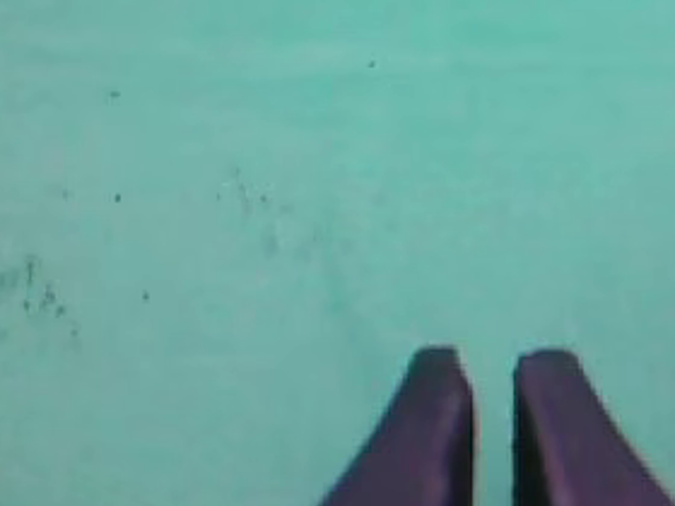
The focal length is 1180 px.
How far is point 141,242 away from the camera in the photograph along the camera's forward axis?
344 millimetres

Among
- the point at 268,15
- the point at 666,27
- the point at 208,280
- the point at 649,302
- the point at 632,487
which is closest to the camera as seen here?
the point at 632,487

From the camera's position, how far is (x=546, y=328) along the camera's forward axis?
30.0 cm

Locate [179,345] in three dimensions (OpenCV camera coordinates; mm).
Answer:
(-39, 23, 314)

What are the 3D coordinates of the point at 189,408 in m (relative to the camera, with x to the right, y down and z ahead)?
(-0.035, 0.036, 0.300)

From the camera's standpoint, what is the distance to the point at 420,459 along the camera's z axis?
0.310 ft

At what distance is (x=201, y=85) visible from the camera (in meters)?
0.392

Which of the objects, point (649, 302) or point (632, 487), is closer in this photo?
point (632, 487)

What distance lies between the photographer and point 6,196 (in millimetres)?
366

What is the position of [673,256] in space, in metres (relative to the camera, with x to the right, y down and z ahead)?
(0.089, 0.002, 0.310)

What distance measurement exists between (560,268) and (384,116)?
0.085 meters

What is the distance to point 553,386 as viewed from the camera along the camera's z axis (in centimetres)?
10.6

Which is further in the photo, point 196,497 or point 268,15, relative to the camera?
point 268,15

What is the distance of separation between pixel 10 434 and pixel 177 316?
47 mm

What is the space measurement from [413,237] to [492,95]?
0.217ft

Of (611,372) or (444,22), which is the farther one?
(444,22)

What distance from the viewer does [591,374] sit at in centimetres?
28.8

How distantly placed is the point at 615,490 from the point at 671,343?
0.212 meters

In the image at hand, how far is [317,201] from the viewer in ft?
1.131

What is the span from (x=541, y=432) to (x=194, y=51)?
32.7cm

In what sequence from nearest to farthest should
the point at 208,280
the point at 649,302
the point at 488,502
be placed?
the point at 488,502 → the point at 649,302 → the point at 208,280

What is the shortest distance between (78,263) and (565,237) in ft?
0.439

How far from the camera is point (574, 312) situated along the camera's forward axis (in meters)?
0.302
